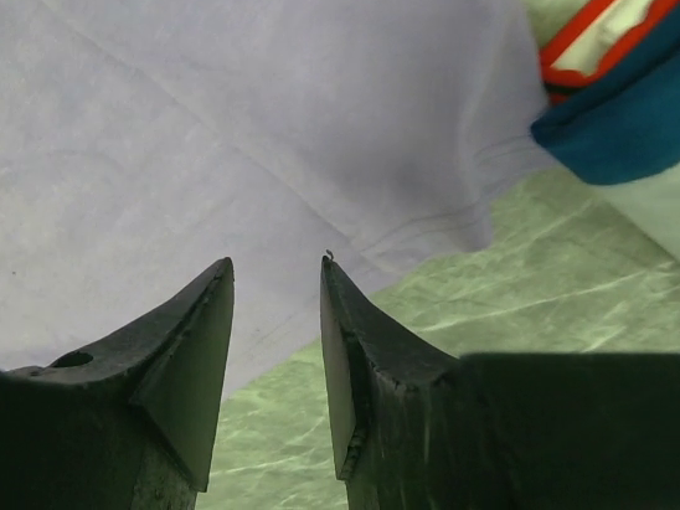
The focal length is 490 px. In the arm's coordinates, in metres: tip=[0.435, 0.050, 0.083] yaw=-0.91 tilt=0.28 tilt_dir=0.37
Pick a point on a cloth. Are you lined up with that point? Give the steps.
Cloth: pixel (135, 99)
Going straight down, the gripper lands at: (268, 160)
Offset right in the picture ≈ -0.050 m
Offset up in the picture ≈ 0.029 m
Picture right, in the arm's axes = (cos(yaw), sin(yaw)) = (cos(-0.91), sin(-0.91)) = (0.614, -0.790)
Picture up, in the arm's axes = (-sin(yaw), cos(yaw)) = (0.790, 0.614)
Move = offset right × picture right + offset up × picture up = -0.050 × (0.614, -0.790) + 0.029 × (0.790, 0.614) = (-0.008, 0.057) m
New position = tip + move = (0.435, 0.050) + (-0.008, 0.057) = (0.427, 0.107) m
Distance to move = √((-0.008)² + 0.057²) = 0.058 m
Lined up (within 0.02 m)? 0.058 ≥ 0.02, so no
